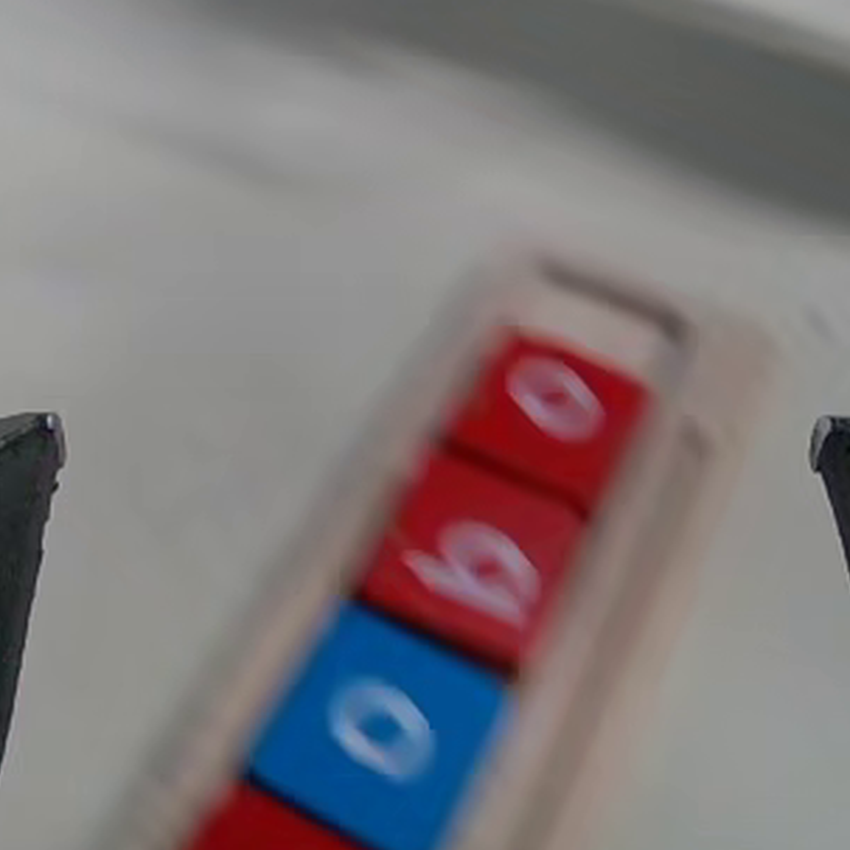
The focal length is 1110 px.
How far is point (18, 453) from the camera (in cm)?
9.5
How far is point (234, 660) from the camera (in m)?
0.178
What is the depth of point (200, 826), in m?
0.160
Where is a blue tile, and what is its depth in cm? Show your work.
Location: (380, 736)
Edges: (330, 823), (436, 648)
Size in the image = √((436 − 330)² + (823 − 648)²) = 205 px
Real size ≈ 3.2 cm
Distance = focal length × real size / size in the image = 1110 × 3.2 / 205 = 17.3 cm
